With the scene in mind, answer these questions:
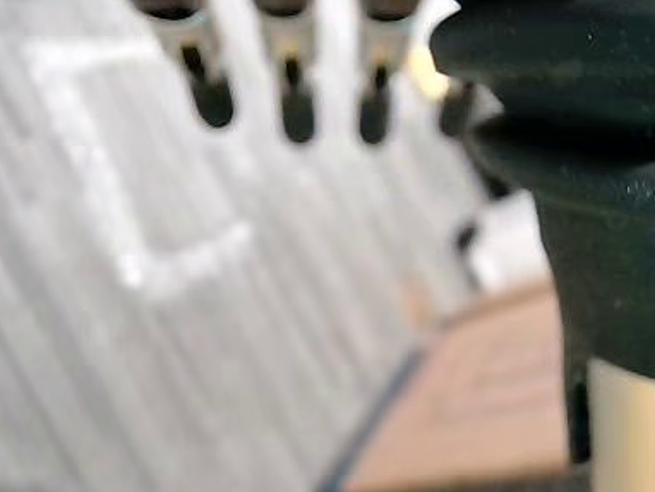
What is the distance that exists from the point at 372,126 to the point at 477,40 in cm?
11.0

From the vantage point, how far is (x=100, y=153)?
31.42 inches

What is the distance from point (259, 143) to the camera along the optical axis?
104.5 cm

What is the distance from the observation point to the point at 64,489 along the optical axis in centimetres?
60.4

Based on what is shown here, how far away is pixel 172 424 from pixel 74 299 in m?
0.223

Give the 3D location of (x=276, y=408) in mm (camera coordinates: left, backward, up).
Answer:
(88, -891, -280)

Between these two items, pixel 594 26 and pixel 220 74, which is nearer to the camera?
pixel 594 26

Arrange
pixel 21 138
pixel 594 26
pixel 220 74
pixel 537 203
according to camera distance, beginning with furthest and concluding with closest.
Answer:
pixel 21 138 > pixel 220 74 > pixel 537 203 > pixel 594 26

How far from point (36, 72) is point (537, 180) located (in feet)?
2.847

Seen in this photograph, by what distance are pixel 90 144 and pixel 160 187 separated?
12.4 cm

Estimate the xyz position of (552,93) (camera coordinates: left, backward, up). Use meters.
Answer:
(-0.026, -0.061, 0.018)

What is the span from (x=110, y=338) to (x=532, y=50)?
0.756 m

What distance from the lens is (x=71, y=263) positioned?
72.2 centimetres

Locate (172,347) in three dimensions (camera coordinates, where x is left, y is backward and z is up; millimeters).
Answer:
(237, -786, -154)

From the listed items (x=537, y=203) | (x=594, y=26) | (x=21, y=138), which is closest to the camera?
(x=594, y=26)

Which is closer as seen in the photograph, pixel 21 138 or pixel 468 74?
pixel 468 74

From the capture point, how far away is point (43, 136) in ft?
2.451

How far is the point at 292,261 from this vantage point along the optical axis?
101.9 cm

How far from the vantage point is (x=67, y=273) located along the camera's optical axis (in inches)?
28.06

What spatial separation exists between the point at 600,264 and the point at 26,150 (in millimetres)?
817

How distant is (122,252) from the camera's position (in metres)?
0.783

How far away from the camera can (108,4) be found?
2.934ft

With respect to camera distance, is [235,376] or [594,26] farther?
[235,376]
